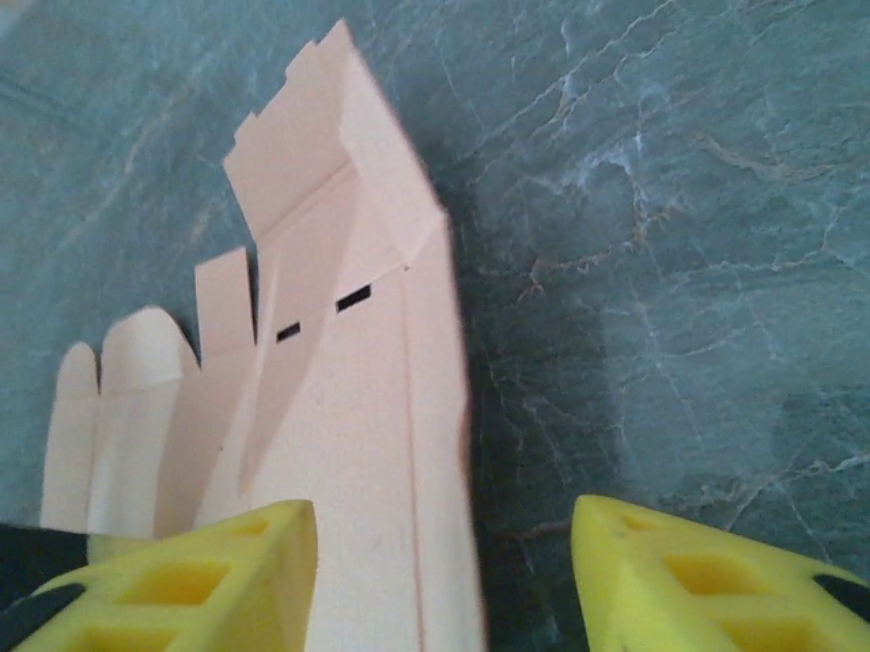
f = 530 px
To be in line with the paper box at <367, 408>, the fingertips should slide 0.02 metres left.
The approach-axis offset between the TCP and the paper box at <367, 408> is 0.07 metres.
